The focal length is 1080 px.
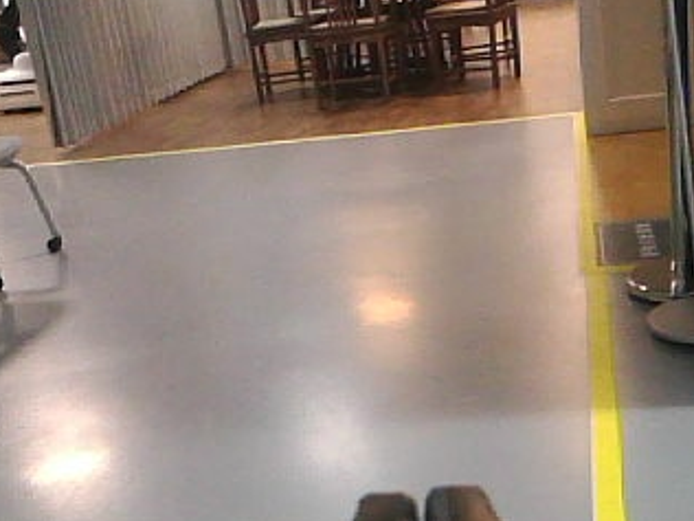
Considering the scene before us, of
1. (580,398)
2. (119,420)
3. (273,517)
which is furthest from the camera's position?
(119,420)

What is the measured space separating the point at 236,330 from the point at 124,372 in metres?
0.336

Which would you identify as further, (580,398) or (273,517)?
(580,398)

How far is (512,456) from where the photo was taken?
2089 millimetres

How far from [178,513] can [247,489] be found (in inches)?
5.37

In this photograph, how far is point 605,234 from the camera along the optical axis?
11.058 ft

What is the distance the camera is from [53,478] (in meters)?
2.329

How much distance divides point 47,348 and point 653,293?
168.9 cm

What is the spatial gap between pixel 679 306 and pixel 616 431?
608 millimetres

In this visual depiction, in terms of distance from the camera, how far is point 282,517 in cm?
200.6

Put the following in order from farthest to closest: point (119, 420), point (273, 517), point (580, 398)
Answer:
point (119, 420)
point (580, 398)
point (273, 517)

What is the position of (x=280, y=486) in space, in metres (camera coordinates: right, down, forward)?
(-0.131, 0.443, 2.124)

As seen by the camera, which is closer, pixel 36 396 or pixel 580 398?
pixel 580 398

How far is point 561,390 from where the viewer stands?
7.643 ft

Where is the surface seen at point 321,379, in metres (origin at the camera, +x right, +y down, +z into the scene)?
(-0.062, 0.287, 2.617)

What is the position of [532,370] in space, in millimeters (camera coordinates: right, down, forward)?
(424, 252, 2459)

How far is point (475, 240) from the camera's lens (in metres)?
3.511

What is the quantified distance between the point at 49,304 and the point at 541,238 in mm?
1589

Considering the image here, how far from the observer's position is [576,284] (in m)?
2.958

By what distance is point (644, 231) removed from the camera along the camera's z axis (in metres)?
3.333

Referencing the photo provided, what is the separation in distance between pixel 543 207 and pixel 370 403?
1570 millimetres

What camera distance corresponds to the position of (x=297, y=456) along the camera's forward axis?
2240mm
